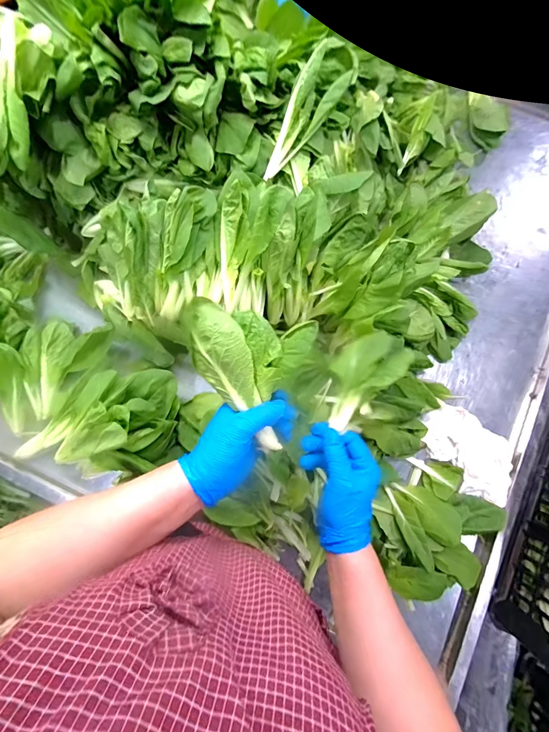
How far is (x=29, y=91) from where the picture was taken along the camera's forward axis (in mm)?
406

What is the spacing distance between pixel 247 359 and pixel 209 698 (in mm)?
255

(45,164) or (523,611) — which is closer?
(45,164)

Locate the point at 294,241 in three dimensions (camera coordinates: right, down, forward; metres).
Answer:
(0.026, -0.161, 0.425)

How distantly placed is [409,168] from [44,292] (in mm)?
717

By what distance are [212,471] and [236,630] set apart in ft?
0.432

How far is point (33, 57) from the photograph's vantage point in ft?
1.285

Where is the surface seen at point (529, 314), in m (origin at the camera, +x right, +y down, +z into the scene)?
(0.454, -0.092, 0.586)

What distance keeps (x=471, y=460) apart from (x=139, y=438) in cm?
51.3

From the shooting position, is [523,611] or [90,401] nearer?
[90,401]

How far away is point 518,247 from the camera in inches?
23.85

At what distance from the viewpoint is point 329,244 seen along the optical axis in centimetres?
46.5

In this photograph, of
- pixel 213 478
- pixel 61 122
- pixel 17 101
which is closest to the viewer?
pixel 213 478

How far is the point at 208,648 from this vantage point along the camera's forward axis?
21.5cm

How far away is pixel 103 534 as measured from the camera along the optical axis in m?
0.302

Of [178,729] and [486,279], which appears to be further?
[486,279]

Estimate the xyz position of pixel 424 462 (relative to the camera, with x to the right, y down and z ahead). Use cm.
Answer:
(24.6, 15.8, 54.2)

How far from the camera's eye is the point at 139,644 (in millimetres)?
206

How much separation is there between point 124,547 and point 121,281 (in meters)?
0.332

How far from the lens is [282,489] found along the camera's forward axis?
1.588 ft

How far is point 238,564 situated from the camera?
1.180 feet

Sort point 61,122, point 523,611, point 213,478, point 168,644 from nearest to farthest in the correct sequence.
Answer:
point 168,644
point 213,478
point 61,122
point 523,611

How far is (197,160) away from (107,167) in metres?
0.138
